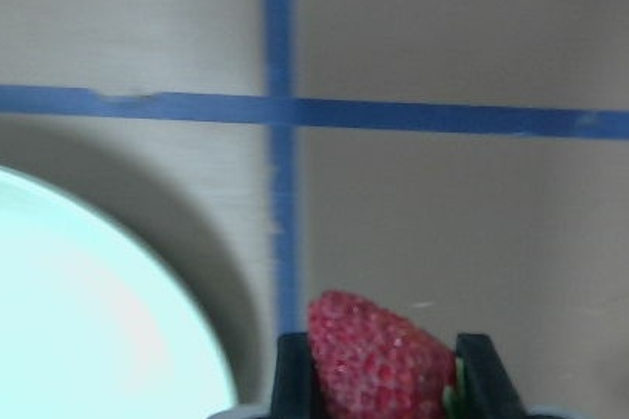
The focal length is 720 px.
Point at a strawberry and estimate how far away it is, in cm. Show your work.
Position in the image: (389, 376)
Edge pixels: (321, 391), (460, 391)
Span in pixels = 460 - 321 = 139 px
Actual span ≈ 2.7 cm
Distance = focal length · actual span / span in pixels = 720 · 2.7 / 139 = 14.0 cm
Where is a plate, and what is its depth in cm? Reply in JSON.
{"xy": [11, 333], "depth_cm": 28.0}
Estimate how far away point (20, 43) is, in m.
0.236
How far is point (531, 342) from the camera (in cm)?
26.9
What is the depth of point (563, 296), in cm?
25.9
